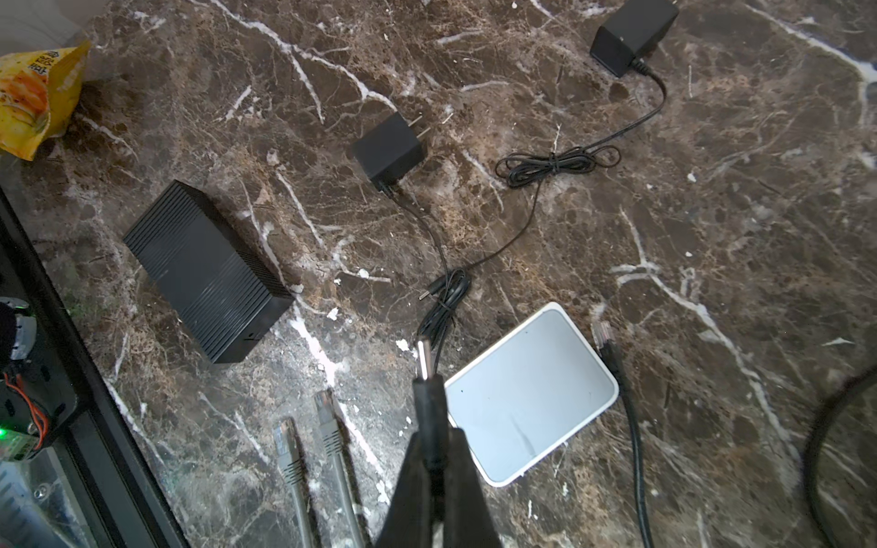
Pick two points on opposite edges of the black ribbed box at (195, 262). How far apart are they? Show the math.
Actual span ≈ 14.3 cm
Edge pixels: (148, 208), (261, 338)
Span in the image = √((261 - 148)² + (338 - 208)²) = 172 px
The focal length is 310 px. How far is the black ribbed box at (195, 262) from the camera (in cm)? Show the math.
Distance = focal length × actual span / span in the image = 310 × 14.3 / 172 = 25.8 cm
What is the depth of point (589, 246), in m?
0.235
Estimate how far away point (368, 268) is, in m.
0.254
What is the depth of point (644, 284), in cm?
22.5
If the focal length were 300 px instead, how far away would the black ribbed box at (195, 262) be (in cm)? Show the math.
Distance = focal length × actual span / span in the image = 300 × 14.3 / 172 = 24.9 cm
